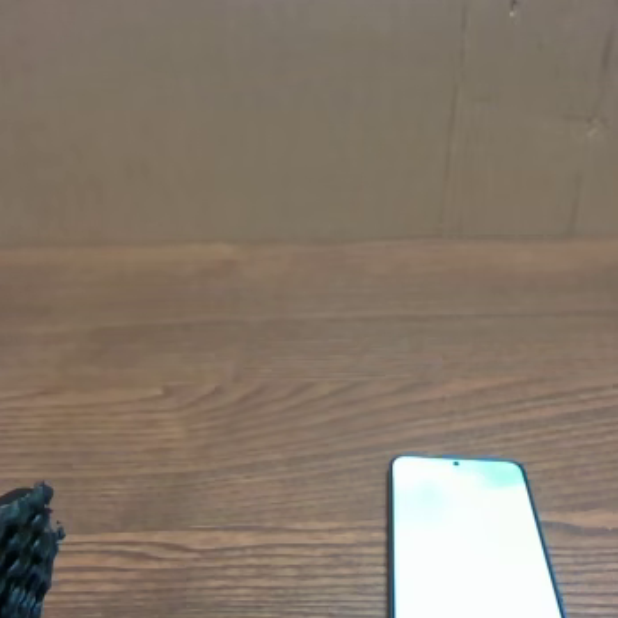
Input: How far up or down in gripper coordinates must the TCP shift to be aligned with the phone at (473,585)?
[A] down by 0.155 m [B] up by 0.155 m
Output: [A] down by 0.155 m
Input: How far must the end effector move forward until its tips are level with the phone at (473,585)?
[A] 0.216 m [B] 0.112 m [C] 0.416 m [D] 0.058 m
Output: [B] 0.112 m
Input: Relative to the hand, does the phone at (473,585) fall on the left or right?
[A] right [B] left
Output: [A] right
